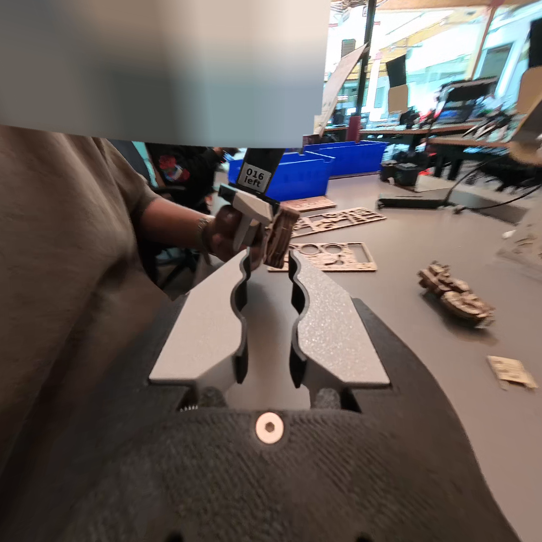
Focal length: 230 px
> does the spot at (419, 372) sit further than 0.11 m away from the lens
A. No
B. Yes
A.
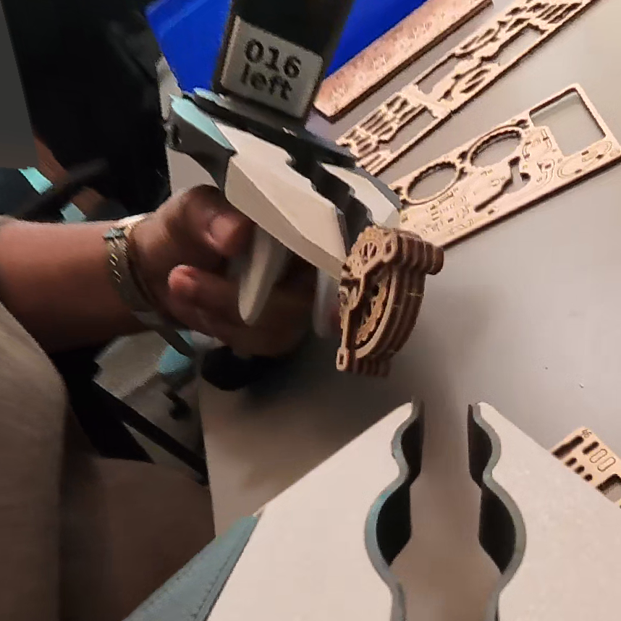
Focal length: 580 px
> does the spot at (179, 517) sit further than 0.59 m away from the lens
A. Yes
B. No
B.
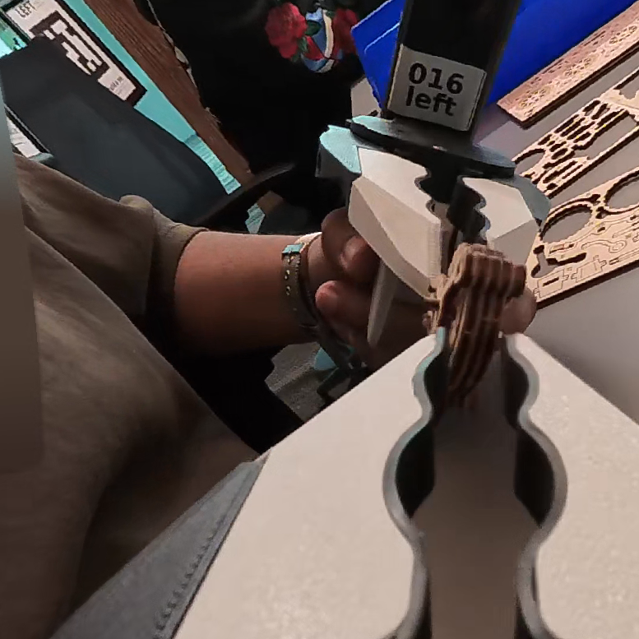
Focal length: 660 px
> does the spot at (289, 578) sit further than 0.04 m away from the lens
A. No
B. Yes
B.
